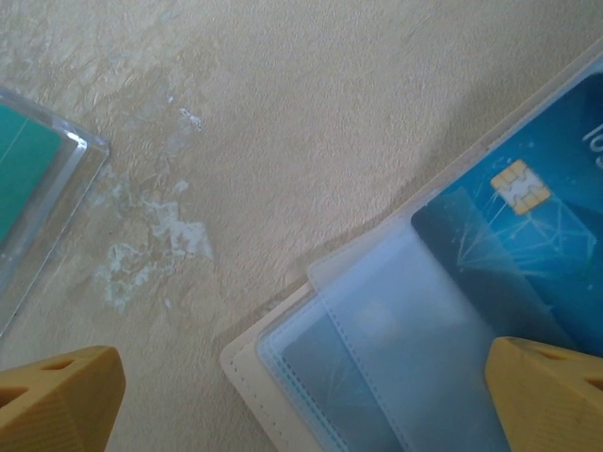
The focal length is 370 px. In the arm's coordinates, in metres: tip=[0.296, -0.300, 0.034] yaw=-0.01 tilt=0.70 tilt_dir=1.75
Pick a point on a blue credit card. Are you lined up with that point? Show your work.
Blue credit card: pixel (518, 220)
Going straight down, the gripper lands at: (306, 353)
Error right in the image: about 0.055 m
Error up in the image: about 0.034 m
Image right, in the arm's axes = (cos(yaw), sin(yaw)) = (cos(-0.01), sin(-0.01)) = (1.000, -0.010)
Image up, in the arm's axes = (-sin(yaw), cos(yaw)) = (0.010, 1.000)
Move = error right * image right + error up * image up = 0.055 * (1.000, -0.010) + 0.034 * (0.010, 1.000) = (0.055, 0.033) m
Goal = tip + move = (0.296, -0.300) + (0.055, 0.033) = (0.351, -0.267) m
Distance to move = sqrt(0.055^2 + 0.033^2) = 0.064 m
Lined up (within 0.02 m)? 0.064 >= 0.02, so no
